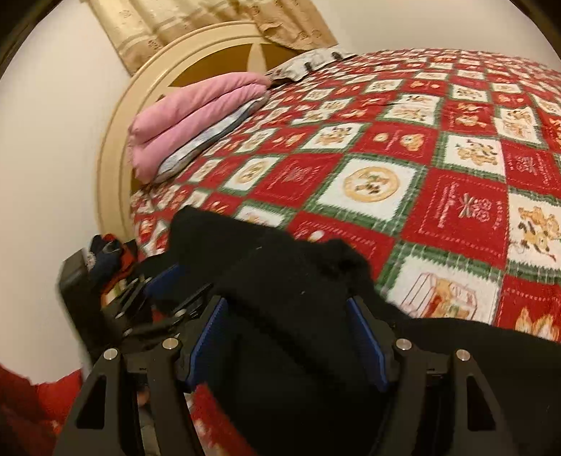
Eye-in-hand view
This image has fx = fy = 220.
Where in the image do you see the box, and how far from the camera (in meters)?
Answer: No box in view, so I can't say.
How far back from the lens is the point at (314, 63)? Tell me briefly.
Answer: The point at (314, 63) lies at roughly 0.874 meters from the camera.
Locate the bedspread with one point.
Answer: (459, 207)
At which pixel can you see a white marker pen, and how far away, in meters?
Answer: I can't see the white marker pen here.
